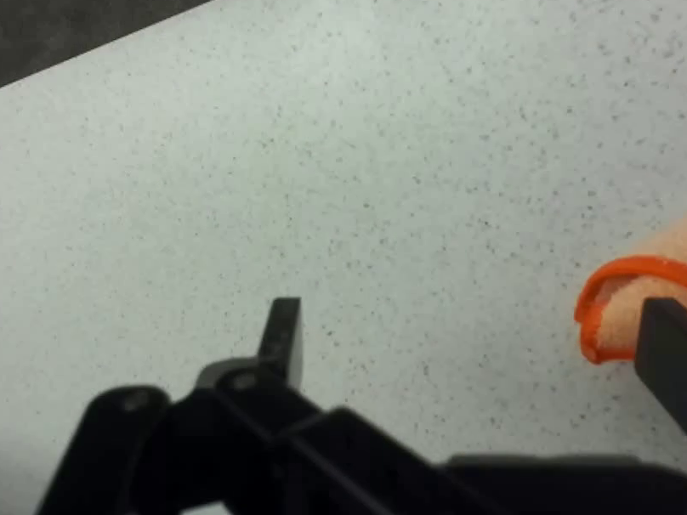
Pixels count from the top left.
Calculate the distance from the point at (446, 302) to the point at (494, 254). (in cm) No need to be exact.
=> Approximately 3 cm
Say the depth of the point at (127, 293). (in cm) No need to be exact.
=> Approximately 37 cm
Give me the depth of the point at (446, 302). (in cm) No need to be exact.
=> Approximately 26 cm
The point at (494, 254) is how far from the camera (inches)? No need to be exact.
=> Approximately 9 in
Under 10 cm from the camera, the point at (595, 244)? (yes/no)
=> No
